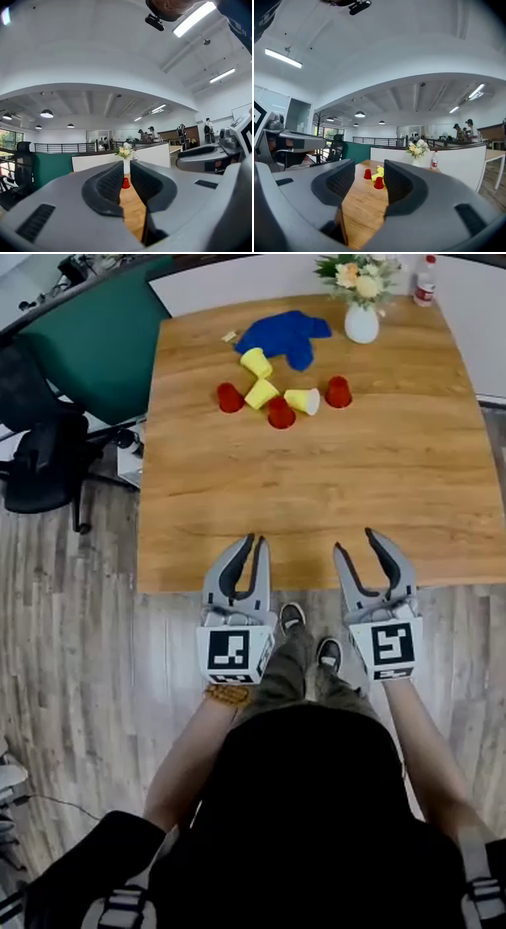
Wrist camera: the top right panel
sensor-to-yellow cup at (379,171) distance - 0.65 metres
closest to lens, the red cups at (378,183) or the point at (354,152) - The red cups at (378,183)
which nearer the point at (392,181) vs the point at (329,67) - The point at (392,181)
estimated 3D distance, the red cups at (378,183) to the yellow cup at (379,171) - 0.20 metres
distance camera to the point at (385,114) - 5.98 metres
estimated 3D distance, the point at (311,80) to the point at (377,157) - 3.70 metres
